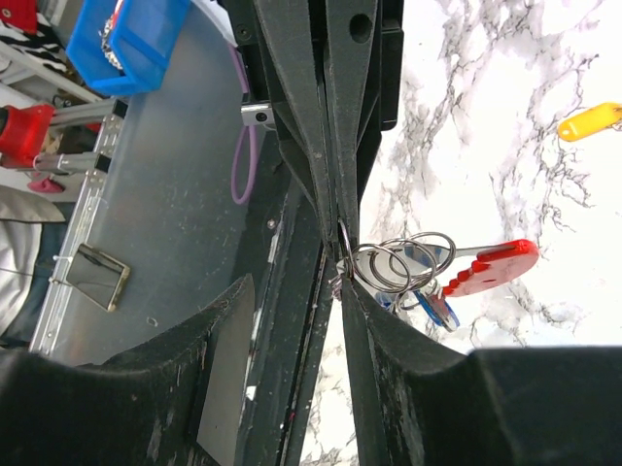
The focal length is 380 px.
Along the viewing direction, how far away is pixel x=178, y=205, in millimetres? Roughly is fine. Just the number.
599
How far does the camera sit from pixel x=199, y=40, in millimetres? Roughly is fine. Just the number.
688
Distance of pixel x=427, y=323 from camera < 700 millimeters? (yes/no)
yes
